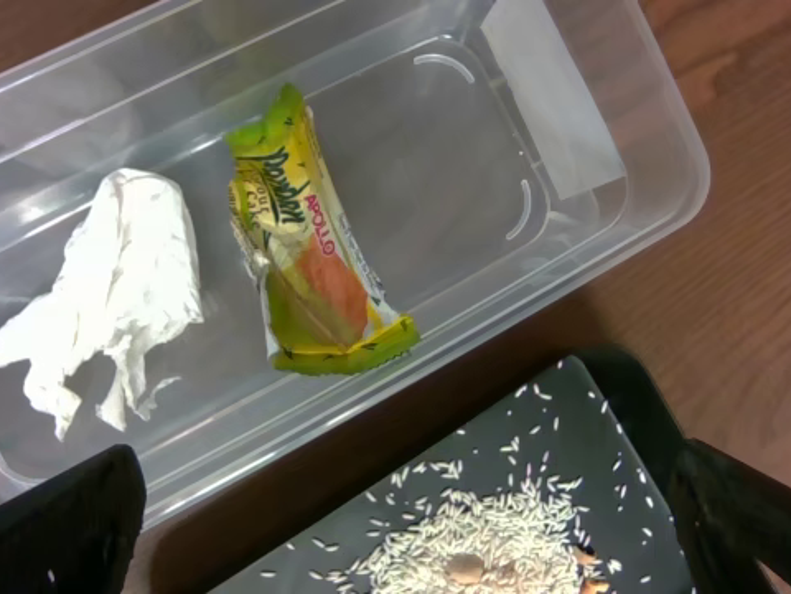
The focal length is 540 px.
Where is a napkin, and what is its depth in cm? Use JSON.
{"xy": [104, 306], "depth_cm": 21.9}
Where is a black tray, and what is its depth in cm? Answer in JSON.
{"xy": [599, 446], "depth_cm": 27.0}
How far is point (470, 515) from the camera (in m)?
0.264
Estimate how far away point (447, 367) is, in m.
0.267
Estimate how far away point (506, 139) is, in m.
0.272
